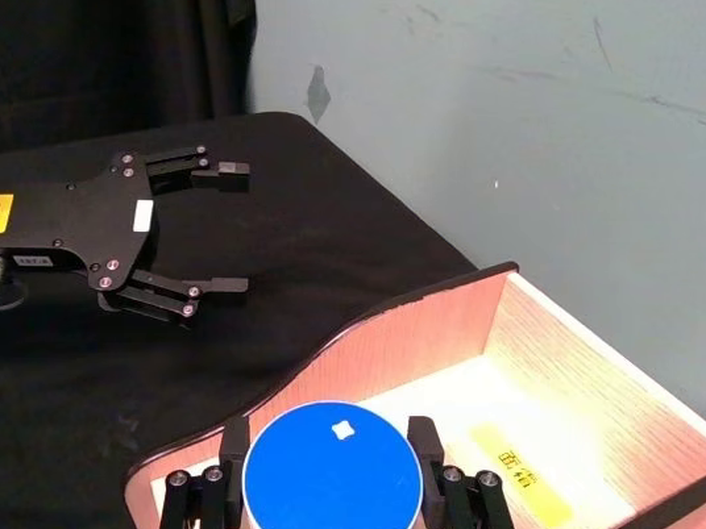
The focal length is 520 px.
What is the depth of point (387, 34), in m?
0.51
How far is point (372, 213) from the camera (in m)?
0.54
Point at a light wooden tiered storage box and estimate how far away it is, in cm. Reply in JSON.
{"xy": [532, 402], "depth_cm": 24.0}
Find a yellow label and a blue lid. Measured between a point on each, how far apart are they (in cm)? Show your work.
Yellow label: pixel (547, 504), depth ≈ 20.5 cm
Blue lid: pixel (332, 474), depth ≈ 13.7 cm
Gap in the image plane ≈ 9.7 cm
Depth gap = 20.5 - 13.7 = 6.8 cm
Total distance = √(gap in the image plane² + depth gap²) = √(9.7² + 6.8²) = 11.8 cm
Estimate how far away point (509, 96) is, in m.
0.39
